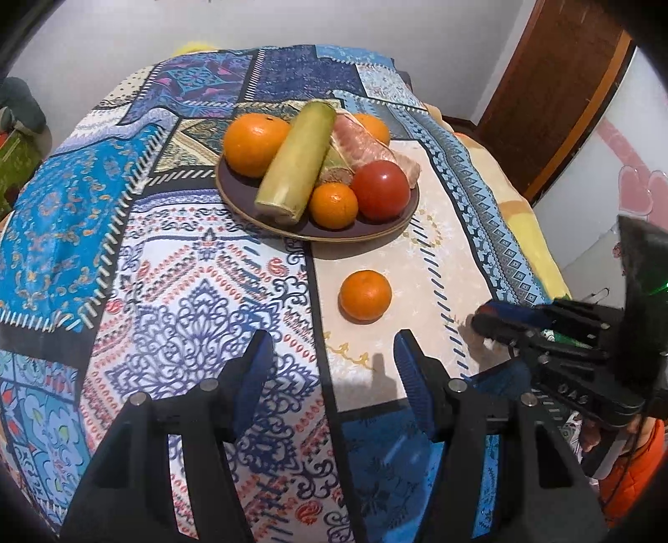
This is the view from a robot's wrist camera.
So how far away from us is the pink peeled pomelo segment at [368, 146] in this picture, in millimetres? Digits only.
216
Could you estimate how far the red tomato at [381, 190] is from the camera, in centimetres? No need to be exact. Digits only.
19
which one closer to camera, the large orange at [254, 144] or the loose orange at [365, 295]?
loose orange
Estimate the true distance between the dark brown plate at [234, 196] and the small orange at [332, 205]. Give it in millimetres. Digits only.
80
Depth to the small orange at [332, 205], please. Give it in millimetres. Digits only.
182
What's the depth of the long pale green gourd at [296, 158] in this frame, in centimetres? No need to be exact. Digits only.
16
